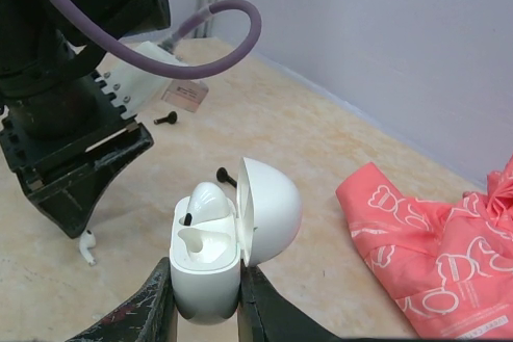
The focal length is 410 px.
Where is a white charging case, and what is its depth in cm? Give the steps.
Position in the image: (251, 232)
Edges: (174, 296), (277, 170)
Span in pixels = √((277 − 174)² + (296 − 170)²) = 163 px
Actual span ≈ 4.7 cm
Distance = focal length × actual span ÷ span in pixels = 410 × 4.7 ÷ 163 = 11.8 cm
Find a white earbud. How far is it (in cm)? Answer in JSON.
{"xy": [86, 242], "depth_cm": 35.7}
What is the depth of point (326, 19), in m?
0.698
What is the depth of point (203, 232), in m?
0.124
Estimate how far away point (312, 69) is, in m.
0.752
